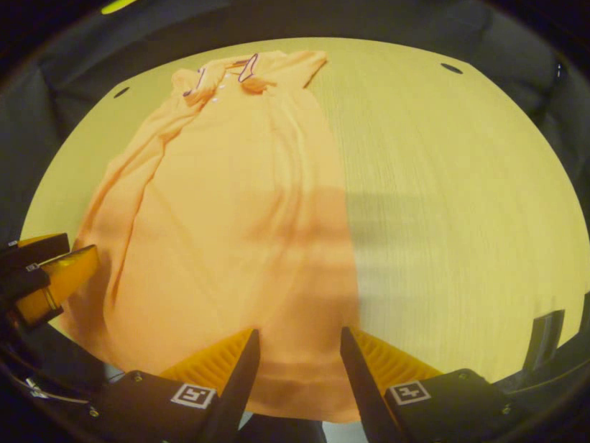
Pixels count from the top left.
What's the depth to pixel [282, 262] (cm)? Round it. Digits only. 17
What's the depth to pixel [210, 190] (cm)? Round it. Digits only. 20
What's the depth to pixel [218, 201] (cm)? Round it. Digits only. 20
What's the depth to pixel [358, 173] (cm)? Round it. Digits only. 20
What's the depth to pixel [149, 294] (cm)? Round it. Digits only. 17
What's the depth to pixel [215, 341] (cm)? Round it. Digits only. 15
